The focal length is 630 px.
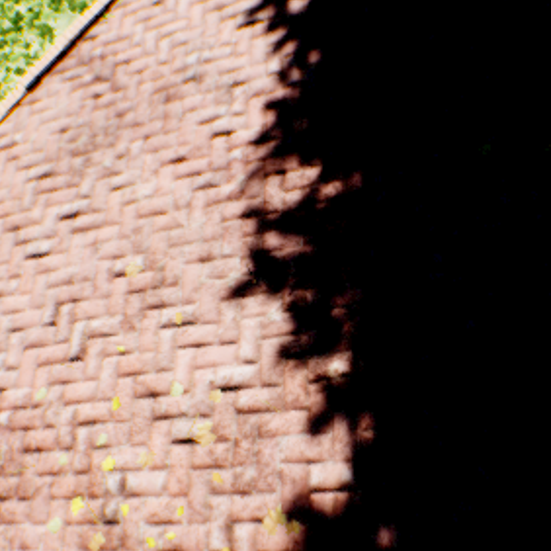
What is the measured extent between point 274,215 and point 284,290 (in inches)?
25.0

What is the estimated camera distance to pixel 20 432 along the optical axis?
5.04 meters

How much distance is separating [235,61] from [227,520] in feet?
12.5

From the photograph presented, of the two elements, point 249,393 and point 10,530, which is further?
point 10,530

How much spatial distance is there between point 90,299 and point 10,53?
3.83 m

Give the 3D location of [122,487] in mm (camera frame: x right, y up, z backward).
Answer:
(-966, -1407, -4300)

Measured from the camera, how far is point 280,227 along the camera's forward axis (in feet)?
15.0

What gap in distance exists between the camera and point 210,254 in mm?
4816

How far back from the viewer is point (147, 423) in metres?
4.41

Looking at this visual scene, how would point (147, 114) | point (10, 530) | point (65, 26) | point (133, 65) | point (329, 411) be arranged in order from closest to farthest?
1. point (329, 411)
2. point (10, 530)
3. point (147, 114)
4. point (133, 65)
5. point (65, 26)

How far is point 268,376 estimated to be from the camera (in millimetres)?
4062

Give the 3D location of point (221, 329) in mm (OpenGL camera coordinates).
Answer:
(-332, -383, -4440)

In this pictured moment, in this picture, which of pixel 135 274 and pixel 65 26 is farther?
pixel 65 26

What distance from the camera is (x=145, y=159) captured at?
18.7 ft

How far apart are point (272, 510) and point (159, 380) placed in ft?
4.41

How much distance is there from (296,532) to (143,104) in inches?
162

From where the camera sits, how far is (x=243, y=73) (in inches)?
219

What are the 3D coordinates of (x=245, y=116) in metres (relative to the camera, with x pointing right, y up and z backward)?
(-0.19, 1.26, -5.32)

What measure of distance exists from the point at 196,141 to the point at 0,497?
3053 millimetres

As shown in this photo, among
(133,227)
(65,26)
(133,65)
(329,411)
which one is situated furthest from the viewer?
(65,26)

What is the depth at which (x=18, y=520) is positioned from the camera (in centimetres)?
468

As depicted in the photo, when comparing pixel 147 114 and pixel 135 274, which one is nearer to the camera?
pixel 135 274

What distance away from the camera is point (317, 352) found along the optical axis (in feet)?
13.0
